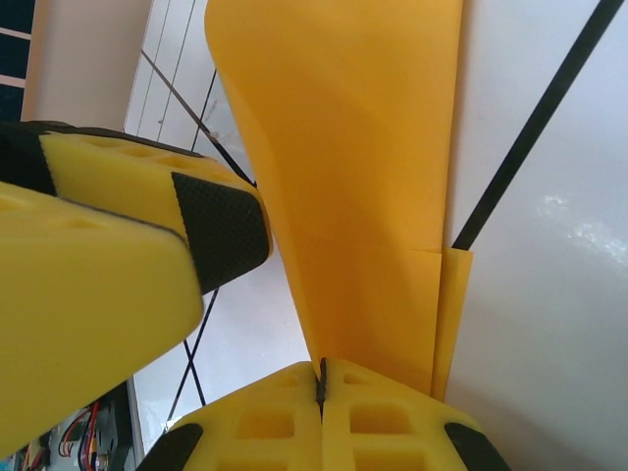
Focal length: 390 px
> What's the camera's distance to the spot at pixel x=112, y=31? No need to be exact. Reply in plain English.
That's 473 mm.
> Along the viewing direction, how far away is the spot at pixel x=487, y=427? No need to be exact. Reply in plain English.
It's 74 mm away.
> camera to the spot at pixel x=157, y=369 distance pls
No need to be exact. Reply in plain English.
About 252 mm from the camera.
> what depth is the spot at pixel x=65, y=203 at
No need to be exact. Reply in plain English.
58 mm, roughly.
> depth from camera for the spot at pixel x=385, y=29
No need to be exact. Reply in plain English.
The depth is 103 mm.
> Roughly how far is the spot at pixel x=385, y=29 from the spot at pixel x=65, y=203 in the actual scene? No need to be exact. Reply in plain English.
The distance is about 88 mm.
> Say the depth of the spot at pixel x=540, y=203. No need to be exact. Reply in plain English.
About 71 mm.
